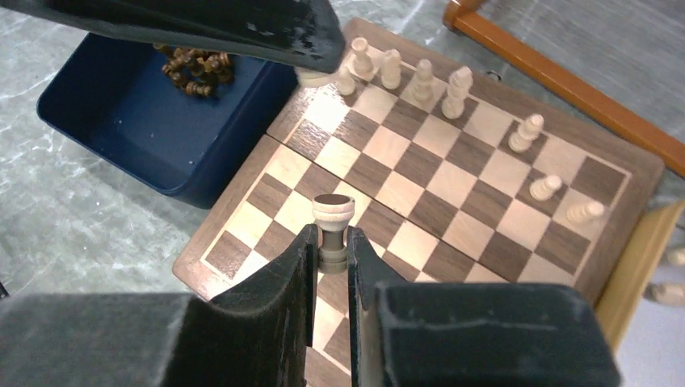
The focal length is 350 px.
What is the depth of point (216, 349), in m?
0.04
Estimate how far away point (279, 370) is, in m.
0.06
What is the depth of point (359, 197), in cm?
28.8
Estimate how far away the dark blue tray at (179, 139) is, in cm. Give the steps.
Real size ≈ 19.3 cm
Edges: (82, 43), (252, 146)
Size in the image = √((252 − 82)² + (146 − 43)²) = 199 px
Depth = focal length × real size / size in the image = 350 × 19.3 / 199 = 33.9 cm
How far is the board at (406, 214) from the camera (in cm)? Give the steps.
Real size ≈ 28.9 cm
Edges: (257, 146), (595, 301)
Size in the image = √((595 − 257)² + (301 − 146)²) = 372 px
Depth = focal length × real size / size in the image = 350 × 28.9 / 372 = 27.2 cm
